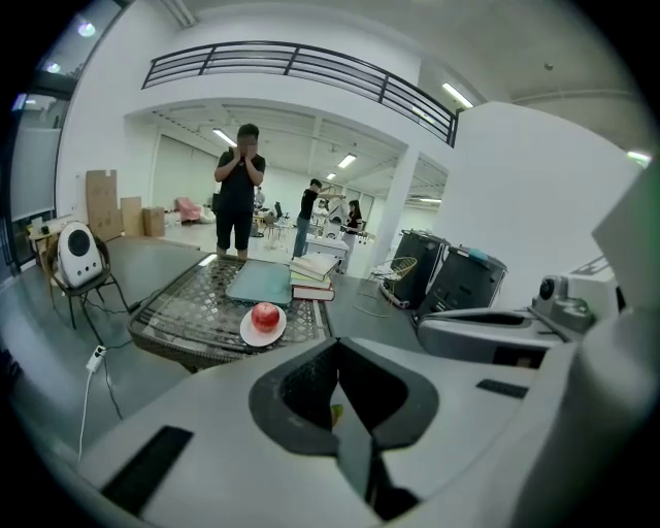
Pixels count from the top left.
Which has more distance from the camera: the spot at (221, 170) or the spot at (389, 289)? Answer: The spot at (389, 289)
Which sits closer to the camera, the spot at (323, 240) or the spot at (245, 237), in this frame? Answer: The spot at (245, 237)
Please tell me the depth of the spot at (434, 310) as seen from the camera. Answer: 146 cm
